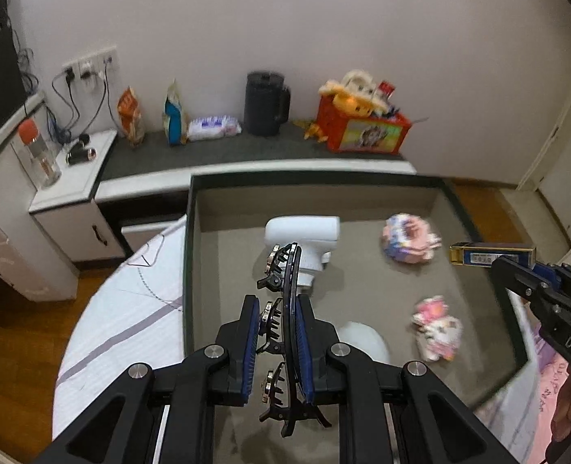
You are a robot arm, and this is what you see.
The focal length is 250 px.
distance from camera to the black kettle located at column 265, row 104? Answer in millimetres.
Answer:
772 millimetres.
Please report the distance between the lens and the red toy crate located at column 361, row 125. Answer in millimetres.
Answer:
Its depth is about 809 millimetres.
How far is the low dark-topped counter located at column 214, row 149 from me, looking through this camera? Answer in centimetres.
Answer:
Roughly 80.4 centimetres.
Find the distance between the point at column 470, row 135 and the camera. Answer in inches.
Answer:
I'd estimate 49.1 inches.
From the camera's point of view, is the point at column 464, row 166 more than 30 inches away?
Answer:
yep
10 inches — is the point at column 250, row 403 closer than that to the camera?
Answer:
yep
